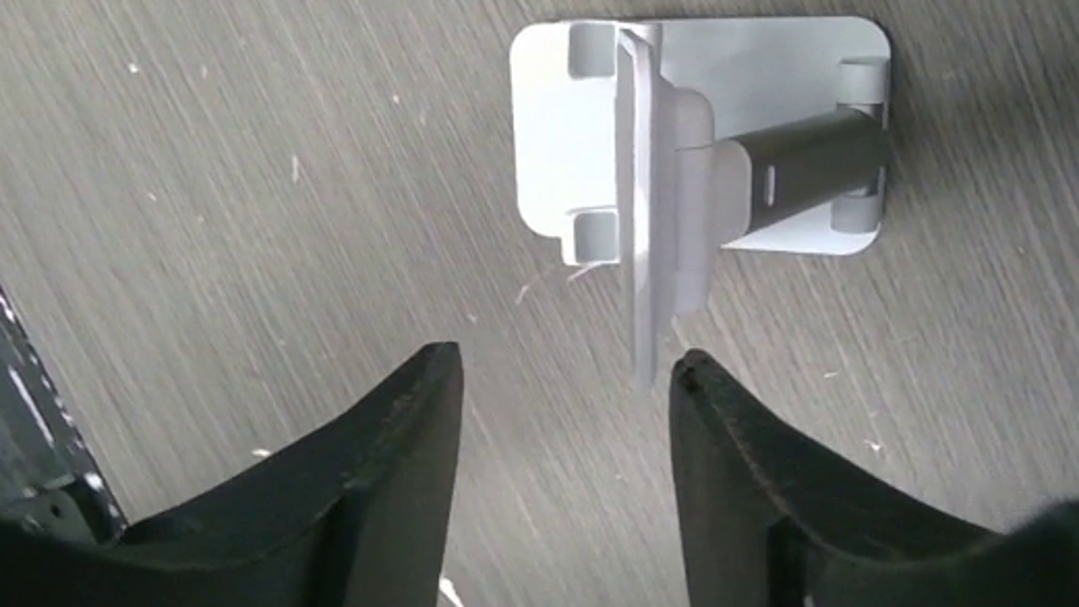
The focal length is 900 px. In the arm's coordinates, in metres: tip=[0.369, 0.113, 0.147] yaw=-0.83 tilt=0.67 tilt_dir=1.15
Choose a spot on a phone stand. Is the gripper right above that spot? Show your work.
Phone stand: at (701, 123)
Where the gripper would land: (700, 202)
Error right in the image ≈ 0.016 m
Error up in the image ≈ 0.037 m
Image right, in the arm's axes = (cos(yaw), sin(yaw)) = (cos(-0.83), sin(-0.83)) = (0.675, -0.738)
Image up, in the arm's axes = (-sin(yaw), cos(yaw)) = (0.738, 0.675)
Move = error right * image right + error up * image up = 0.016 * (0.675, -0.738) + 0.037 * (0.738, 0.675) = (0.038, 0.013) m
New position = tip + move = (0.369, 0.113) + (0.038, 0.013) = (0.407, 0.126) m
Length of the move = sqrt(0.038^2 + 0.013^2) = 0.040 m
Lined up (within 0.02 m)? 0.040 >= 0.02, so no
